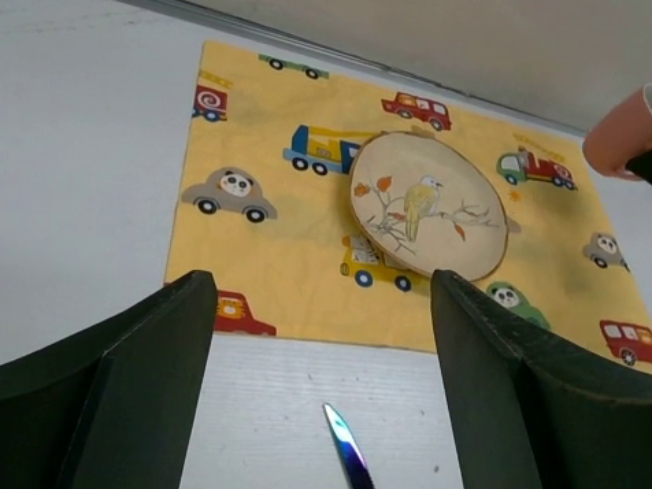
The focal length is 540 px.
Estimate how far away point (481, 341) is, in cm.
9.7
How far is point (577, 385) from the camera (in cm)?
6.8
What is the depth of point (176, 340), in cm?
11.5
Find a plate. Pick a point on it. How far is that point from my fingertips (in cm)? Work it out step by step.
Where the fingertips would meet: at (319, 280), depth ≈ 14.9 cm
Plate: at (426, 207), depth ≈ 60.1 cm
Forward = object depth - fingertip depth = 60.1 - 14.9 = 45.2 cm
Right of the fingertips ≈ 10.2 cm
Down from the fingertips ≈ -3.2 cm
Straight-line distance = √(forward² + right² + down²) = √(45.2² + 10.2² + (-3.2)²) = 46.4 cm
